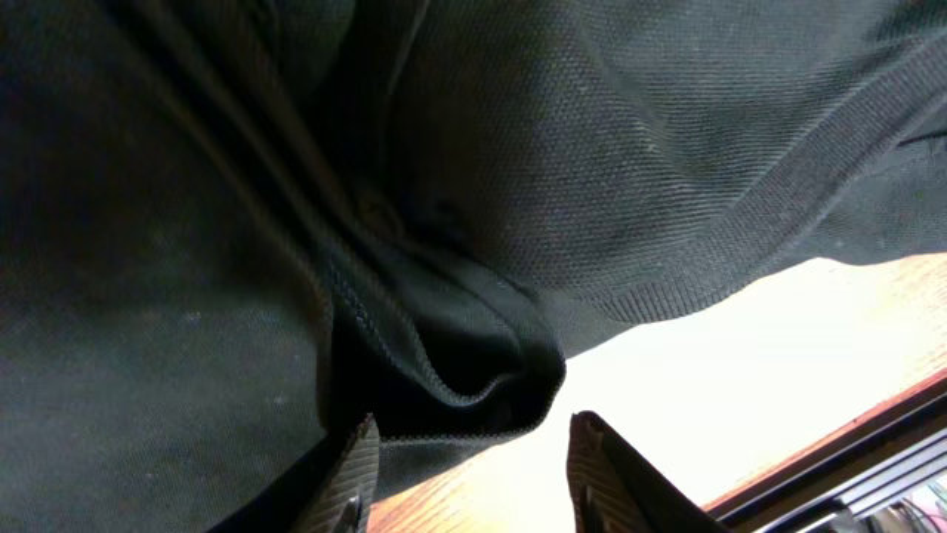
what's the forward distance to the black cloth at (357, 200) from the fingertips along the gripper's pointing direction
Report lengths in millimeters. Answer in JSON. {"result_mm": 20}
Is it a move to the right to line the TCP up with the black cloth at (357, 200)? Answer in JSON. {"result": false}
